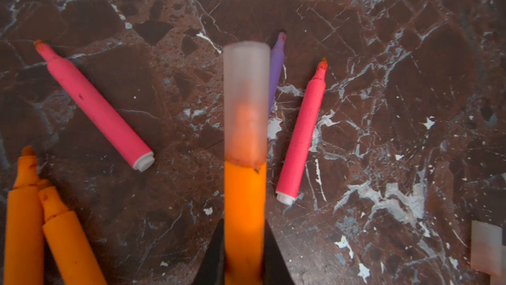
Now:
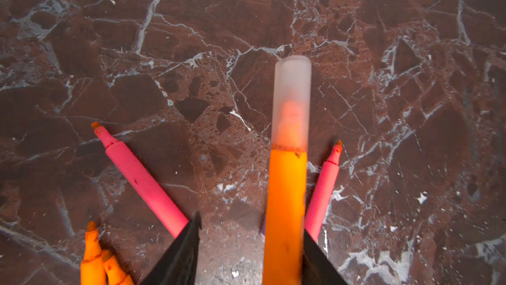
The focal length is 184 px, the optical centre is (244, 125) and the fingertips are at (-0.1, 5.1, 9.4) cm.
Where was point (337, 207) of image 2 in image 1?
[328, 134]
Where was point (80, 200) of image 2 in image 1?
[19, 128]
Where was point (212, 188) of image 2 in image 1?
[178, 113]
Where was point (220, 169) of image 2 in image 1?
[186, 94]
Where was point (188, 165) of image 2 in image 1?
[149, 89]
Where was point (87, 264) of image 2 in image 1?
[17, 192]
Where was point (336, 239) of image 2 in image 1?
[330, 170]
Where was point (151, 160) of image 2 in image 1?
[105, 84]
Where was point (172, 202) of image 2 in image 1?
[130, 129]
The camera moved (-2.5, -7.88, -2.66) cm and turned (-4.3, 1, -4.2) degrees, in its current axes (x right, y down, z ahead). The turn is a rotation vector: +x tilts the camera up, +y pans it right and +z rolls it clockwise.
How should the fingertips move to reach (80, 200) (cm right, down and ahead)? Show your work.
In image 1: (19, 128)
Lens distortion: small
Without the rotation = (19, 128) rotated by (4.3, -1, 4.2) degrees = (11, 97)
Disparity in y = 97 − 200 = -103 px
Pixels from centre = 97 − 125 = -28 px
Depth = (focal length × move down − pixels from centre × move ahead) ÷ disparity = (184 × (-7.88) − (-28) × (-2.66)) ÷ (-103) = (-1449.92 − 74.48) ÷ (-103) = -1524.4 ÷ (-103) = 14.8 cm
Right of the camera ≈ -13.2 cm
Down from the camera ≈ 5.6 cm
From the fingertips = (right, down, depth) − fingertips = (-13.2, 5.6, 14.8) − (-0.1, 5.1, 9.4) = (-13.1, 0.5, 5.4) cm
If I closed now, would that point be between the fingertips? no
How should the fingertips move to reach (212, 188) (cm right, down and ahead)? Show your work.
In image 1: (178, 113)
Lens distortion: small
Without the rotation = (178, 113) rotated by (4.3, -1, 4.2) degrees = (175, 94)
Disparity in y = 94 − 188 = -94 px
Pixels from centre = 94 − 125 = -31 px
Depth = (focal length × move down − pixels from centre × move ahead) ÷ disparity = (184 × (-7.88) − (-31) × (-2.66)) ÷ (-94) = (-1449.92 − 82.46) ÷ (-94) = -1532.38 ÷ (-94) = 16.3 cm
Right of the camera ≈ -2.8 cm
Down from the camera ≈ 5.2 cm
From the fingertips = (right, down, depth) − fingertips = (-2.8, 5.2, 16.3) − (-0.1, 5.1, 9.4) = (-2.7, 0.1, 6.9) cm
If I closed now, would that point be between the fingertips? no
